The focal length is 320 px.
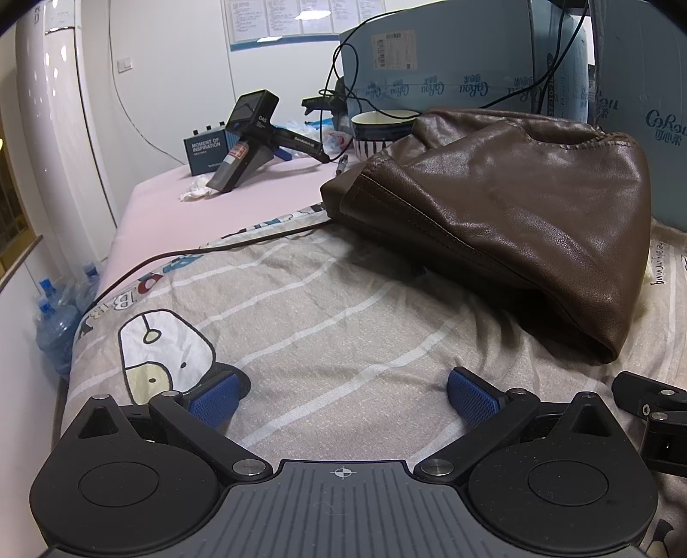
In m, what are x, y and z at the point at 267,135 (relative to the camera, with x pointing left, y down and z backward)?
(0.133, -0.266, -0.479)

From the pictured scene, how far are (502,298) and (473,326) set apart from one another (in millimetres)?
23

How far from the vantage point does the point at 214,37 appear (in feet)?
4.459

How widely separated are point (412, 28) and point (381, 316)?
19.64 inches

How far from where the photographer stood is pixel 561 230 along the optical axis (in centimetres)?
14.5

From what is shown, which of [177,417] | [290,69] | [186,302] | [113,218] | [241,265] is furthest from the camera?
[290,69]

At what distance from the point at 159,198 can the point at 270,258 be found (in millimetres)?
464

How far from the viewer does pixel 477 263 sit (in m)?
0.160

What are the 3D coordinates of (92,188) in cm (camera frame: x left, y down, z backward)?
(121.3, -50.4, -110.3)

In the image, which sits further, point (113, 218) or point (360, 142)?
point (113, 218)

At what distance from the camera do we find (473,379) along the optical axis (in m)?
0.122

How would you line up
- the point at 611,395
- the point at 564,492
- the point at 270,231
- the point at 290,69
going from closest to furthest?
the point at 564,492 < the point at 611,395 < the point at 270,231 < the point at 290,69

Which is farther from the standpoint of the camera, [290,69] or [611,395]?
[290,69]

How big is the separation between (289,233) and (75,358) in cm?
21.3

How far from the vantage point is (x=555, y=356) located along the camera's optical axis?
0.141m

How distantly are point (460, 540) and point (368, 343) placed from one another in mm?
134

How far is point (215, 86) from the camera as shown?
1541 mm

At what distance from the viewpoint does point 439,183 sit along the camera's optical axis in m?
0.190

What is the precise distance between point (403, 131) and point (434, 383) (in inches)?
16.36

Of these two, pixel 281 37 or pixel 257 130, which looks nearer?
pixel 257 130

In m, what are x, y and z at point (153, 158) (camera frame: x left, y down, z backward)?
(1.153, -0.811, -1.539)

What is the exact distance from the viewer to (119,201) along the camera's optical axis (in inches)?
59.56

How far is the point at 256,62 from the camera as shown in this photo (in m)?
1.588
